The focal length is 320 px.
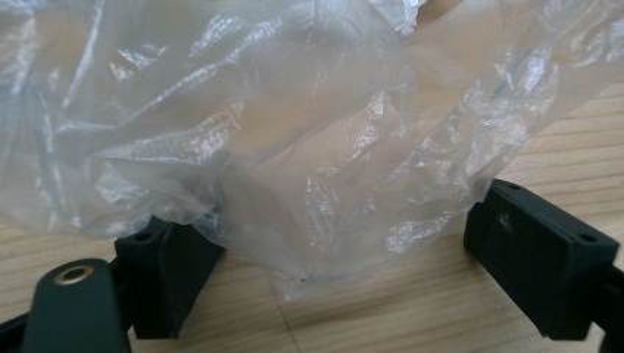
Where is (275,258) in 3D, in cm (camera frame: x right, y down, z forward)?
(-0.9, 2.0, 7.9)

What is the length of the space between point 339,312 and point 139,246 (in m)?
0.06

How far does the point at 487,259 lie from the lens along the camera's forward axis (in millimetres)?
85

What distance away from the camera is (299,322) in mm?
93

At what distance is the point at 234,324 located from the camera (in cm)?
9.3

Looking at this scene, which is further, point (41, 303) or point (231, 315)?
point (231, 315)

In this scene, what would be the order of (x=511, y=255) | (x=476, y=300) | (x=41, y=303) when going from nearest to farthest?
(x=41, y=303) < (x=511, y=255) < (x=476, y=300)

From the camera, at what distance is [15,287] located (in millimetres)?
95

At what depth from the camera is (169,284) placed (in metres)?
0.07

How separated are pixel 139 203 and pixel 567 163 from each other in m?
0.14

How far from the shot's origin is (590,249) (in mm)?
61

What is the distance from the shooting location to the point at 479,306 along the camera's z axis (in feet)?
0.31

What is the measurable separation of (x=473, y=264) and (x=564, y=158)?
0.203 ft

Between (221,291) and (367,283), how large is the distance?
4.4 cm

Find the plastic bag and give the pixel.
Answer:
(281, 147)

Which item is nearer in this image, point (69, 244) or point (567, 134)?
point (69, 244)

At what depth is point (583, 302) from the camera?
63mm

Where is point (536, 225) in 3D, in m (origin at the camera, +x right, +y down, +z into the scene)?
(0.048, 0.010, 0.068)
